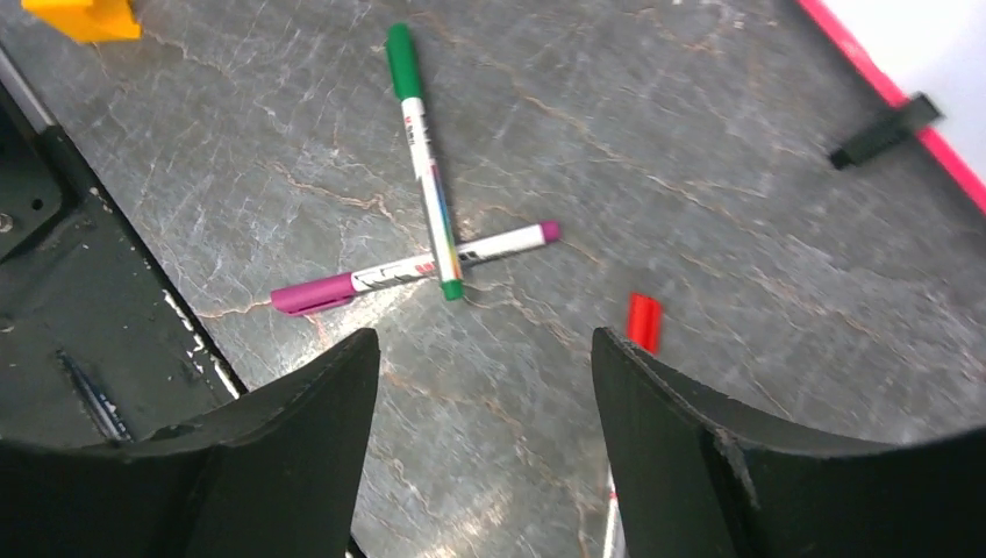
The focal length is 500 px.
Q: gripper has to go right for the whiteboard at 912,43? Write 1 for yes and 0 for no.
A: 1
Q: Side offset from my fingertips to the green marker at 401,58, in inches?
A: Roughly 1.7 in left.
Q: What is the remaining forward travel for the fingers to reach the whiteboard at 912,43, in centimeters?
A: Looks like 11.7 cm.
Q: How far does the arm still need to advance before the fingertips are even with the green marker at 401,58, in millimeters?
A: About 158 mm.
